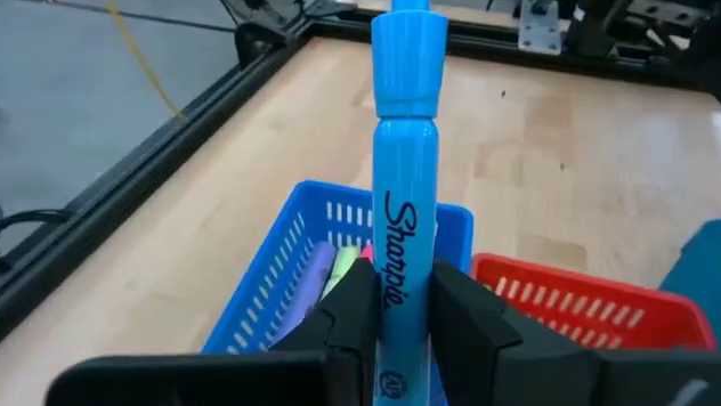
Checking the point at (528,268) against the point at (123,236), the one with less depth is the point at (528,268).
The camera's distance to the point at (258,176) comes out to 32.2 cm.
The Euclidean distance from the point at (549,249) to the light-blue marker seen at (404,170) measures 22.6 cm.
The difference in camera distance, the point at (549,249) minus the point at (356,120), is -11.4 cm.
